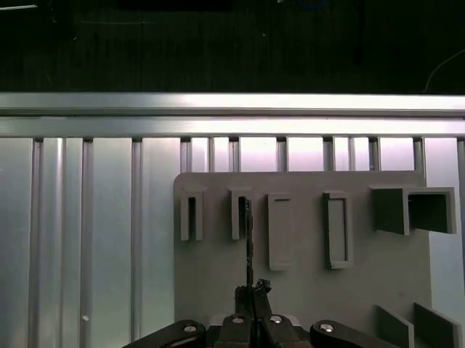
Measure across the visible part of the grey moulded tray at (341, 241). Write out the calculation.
True size ~ 20.7 cm
Edges: (174, 261), (429, 259)
Size in the image = sqrt((429 - 174)**2 + (261 - 259)**2) = 255 px
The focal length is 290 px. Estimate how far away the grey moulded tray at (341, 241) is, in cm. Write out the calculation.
Distance from the camera = focal length * true size / size in the image = 290 * 20.7 / 255 = 23.5 cm
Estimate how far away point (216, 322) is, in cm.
11.3
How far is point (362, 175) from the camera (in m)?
0.235
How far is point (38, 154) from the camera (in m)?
0.231
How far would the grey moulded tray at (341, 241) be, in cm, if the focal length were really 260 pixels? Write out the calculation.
Distance from the camera = focal length * true size / size in the image = 260 * 20.7 / 255 = 21.1 cm
